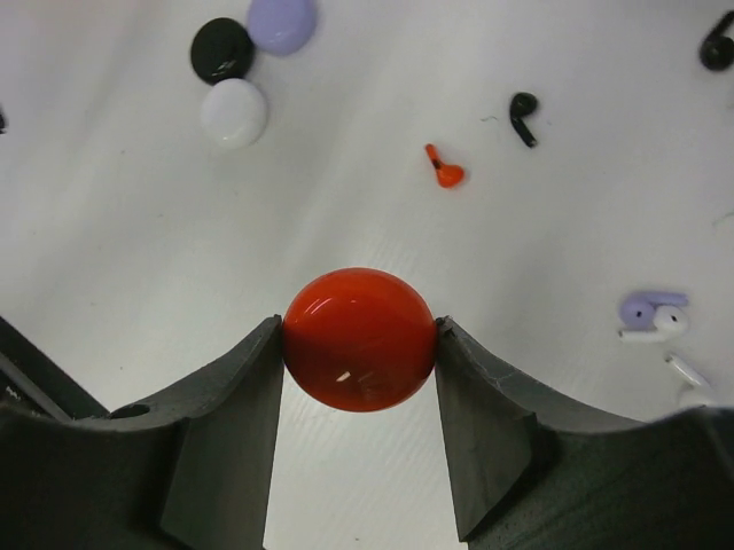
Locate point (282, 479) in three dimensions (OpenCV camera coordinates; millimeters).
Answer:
(-54, 131, 286)

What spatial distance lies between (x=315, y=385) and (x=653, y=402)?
190 millimetres

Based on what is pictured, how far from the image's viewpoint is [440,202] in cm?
27.3

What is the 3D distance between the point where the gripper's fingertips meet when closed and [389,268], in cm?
13.2

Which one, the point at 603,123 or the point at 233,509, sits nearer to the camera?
the point at 233,509

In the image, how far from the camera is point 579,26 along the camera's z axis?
0.849ft

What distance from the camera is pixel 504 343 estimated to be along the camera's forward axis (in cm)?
25.4

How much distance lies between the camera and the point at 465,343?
11.7cm

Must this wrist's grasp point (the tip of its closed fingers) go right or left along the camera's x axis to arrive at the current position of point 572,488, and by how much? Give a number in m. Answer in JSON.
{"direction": "right", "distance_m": 0.028}

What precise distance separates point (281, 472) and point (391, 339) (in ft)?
0.66

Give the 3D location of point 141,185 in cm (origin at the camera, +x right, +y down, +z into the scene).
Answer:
(-17.5, -7.1, 34.6)

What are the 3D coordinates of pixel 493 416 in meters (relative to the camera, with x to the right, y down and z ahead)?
(0.024, 0.026, 0.084)

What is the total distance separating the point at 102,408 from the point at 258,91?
0.26 m

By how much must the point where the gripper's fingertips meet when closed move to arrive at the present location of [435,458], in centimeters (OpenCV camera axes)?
(4.1, 8.9, 11.0)

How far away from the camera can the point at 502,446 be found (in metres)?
0.08

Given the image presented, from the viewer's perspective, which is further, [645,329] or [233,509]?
[645,329]

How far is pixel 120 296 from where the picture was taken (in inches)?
13.46

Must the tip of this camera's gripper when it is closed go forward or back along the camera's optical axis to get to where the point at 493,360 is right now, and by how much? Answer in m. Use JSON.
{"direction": "back", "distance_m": 0.044}

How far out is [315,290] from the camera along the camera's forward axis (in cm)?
13.4

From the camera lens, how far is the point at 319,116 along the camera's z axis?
305 mm

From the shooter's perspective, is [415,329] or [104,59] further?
[104,59]

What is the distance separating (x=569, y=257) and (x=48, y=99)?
441mm

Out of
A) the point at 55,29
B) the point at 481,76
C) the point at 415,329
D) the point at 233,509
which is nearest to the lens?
the point at 233,509

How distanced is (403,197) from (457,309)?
3.05 inches

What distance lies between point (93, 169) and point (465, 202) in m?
0.30

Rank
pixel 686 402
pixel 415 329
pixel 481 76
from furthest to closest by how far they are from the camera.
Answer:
pixel 481 76 → pixel 686 402 → pixel 415 329

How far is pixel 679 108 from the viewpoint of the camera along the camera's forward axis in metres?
0.24
